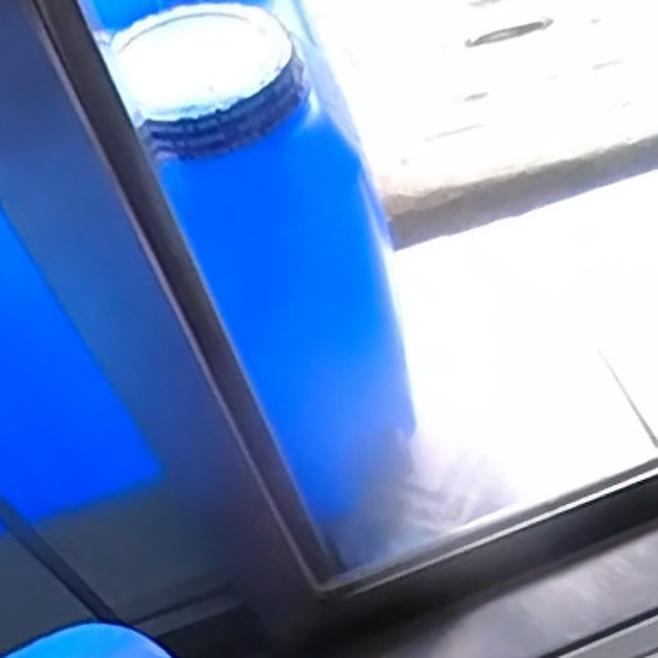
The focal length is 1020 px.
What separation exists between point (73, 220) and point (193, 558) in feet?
1.069

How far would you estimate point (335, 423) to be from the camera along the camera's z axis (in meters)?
0.881

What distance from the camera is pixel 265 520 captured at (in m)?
0.710

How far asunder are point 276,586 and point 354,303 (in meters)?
0.226

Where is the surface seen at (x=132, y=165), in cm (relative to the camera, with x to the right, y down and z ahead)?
(-8.9, -7.5, 51.5)

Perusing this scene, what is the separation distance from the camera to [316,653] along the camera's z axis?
0.860m

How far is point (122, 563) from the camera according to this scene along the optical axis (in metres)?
0.752

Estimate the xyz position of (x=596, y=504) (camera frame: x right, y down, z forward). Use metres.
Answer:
(0.231, 0.152, 0.849)

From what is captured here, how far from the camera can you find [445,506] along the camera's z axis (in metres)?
0.921

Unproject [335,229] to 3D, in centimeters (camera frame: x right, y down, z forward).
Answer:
(0.8, -7.1, 76.6)

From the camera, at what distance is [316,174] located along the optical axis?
2.391ft

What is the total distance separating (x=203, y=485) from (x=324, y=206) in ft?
0.711

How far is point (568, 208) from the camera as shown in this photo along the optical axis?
1.109m

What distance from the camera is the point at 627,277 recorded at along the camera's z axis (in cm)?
104.1

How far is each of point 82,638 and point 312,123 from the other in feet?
1.216

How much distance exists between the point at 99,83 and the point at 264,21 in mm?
208

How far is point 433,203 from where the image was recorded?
6.104ft
